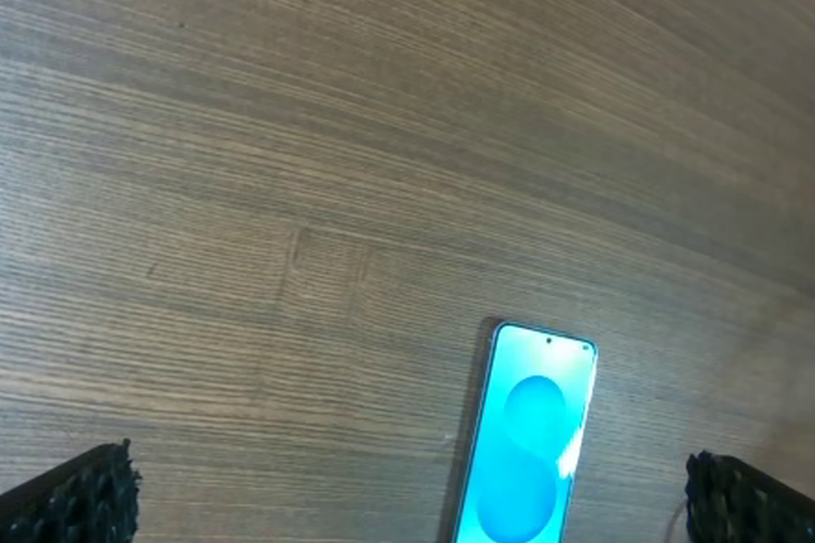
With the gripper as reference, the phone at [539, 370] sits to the right.
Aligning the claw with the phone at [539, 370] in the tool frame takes 66 mm to the right and 128 mm down.
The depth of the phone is 340 mm.
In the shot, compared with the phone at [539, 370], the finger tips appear lower.
